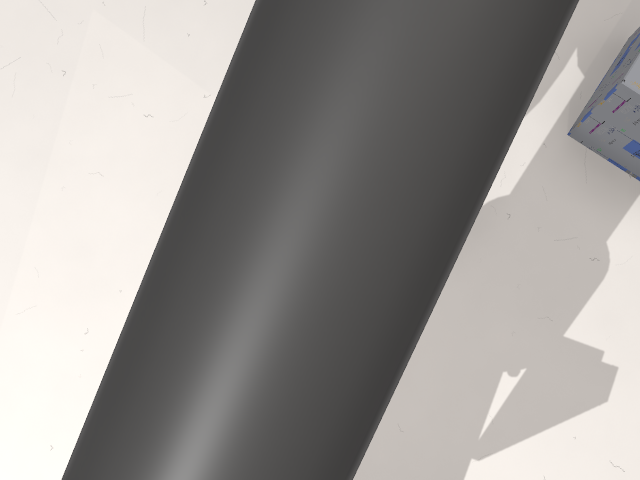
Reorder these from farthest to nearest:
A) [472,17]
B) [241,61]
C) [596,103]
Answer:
[596,103] > [241,61] > [472,17]

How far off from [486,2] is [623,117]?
1.568 ft

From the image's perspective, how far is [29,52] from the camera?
78.0cm

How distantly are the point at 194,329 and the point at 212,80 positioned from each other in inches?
20.85

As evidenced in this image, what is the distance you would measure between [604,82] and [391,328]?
0.53 m

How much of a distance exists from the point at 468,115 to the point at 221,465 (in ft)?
0.29

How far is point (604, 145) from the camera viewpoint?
29.96 inches

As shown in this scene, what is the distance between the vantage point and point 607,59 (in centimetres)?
79.2

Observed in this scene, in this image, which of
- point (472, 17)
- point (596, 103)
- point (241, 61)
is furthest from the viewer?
point (596, 103)

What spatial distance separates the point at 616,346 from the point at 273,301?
544 millimetres

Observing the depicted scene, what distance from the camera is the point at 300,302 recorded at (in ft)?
0.85

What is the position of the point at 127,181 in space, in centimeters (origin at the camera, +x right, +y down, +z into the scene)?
(-11.4, -3.5, 77.1)

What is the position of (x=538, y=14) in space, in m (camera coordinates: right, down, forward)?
(0.042, -0.044, 0.251)

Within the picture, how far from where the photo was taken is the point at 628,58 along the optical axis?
706 mm

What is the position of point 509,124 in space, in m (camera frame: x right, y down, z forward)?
(0.038, -0.023, 0.262)

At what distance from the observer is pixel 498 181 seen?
779 millimetres

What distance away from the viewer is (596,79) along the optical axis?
0.79m

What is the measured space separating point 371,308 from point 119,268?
0.52 metres

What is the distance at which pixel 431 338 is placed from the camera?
76.5cm

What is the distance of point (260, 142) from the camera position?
0.26 meters

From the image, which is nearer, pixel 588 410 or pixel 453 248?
pixel 453 248
